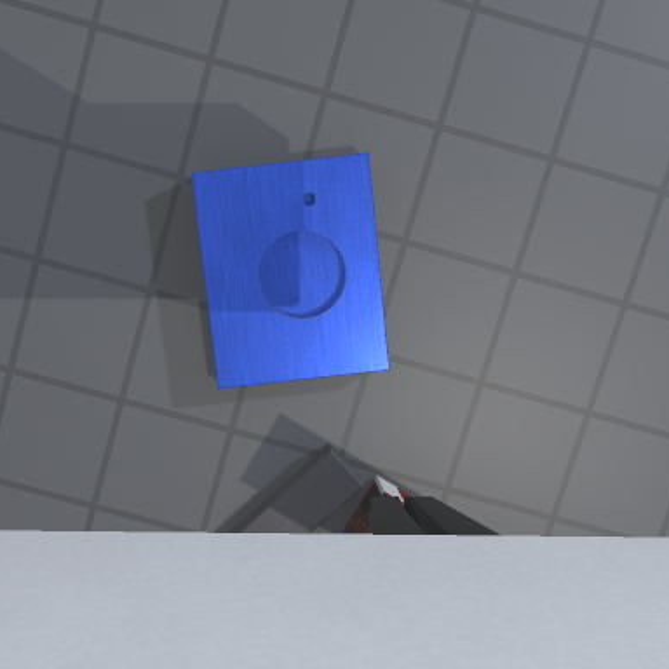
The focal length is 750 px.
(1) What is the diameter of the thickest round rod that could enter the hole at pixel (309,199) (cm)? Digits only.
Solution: 0.5
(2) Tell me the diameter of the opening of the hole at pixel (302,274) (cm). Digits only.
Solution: 3.4
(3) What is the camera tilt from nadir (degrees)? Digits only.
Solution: 8
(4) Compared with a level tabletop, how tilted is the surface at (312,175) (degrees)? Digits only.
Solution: 0
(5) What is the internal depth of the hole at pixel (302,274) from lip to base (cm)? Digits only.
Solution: 0.6
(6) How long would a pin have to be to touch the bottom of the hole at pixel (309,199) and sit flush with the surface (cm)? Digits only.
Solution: 0.5
